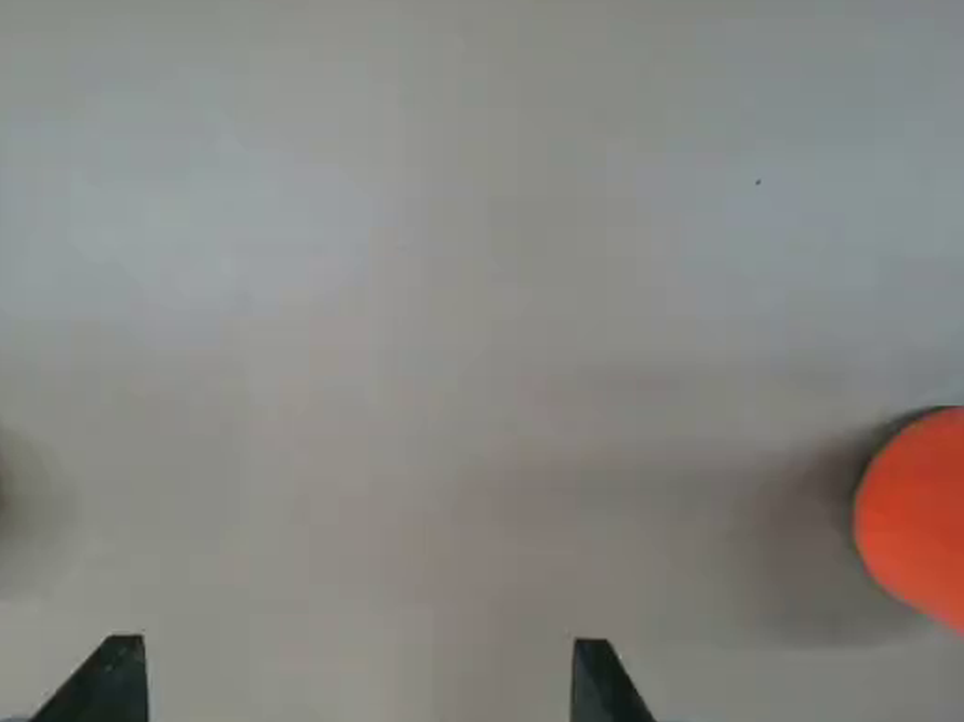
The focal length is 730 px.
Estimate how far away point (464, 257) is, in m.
0.612
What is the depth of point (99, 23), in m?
0.593
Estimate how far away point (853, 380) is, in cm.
61.7
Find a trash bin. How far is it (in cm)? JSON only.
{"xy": [933, 518], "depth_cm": 52.9}
